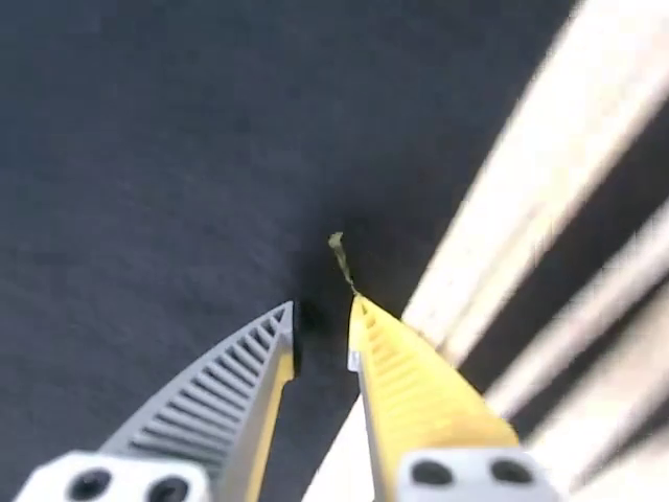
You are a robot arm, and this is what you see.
If I drew a straight line from the point at (458, 447) to the point at (235, 482), how long would it be (centimetres)?
Answer: 3.8
From the camera, how far is the point at (235, 482) (centimetres)?
Answer: 8.2
Estimate depth: the point at (223, 392). (in centimetres)
Answer: 9.3
What's the distance between the point at (481, 479) and the point at (223, 392) (centimetres)?
Answer: 4.9
The point at (446, 405) — depth (centimetres)?
Answer: 9.1
Tell me the distance from the camera to the point at (147, 435). (in centimetres)
Answer: 8.4
I need the actual distance from the point at (147, 435) to the point at (502, 470), not the on-screen one. (in centimetres)
Answer: 6.0
